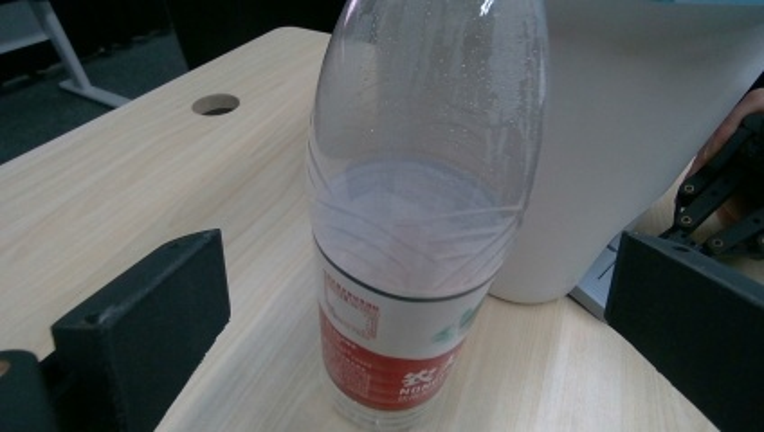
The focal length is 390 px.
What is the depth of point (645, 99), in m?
0.150
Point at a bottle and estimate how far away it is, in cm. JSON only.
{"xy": [427, 110], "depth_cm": 8.3}
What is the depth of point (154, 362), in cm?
6.3
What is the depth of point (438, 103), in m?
0.082
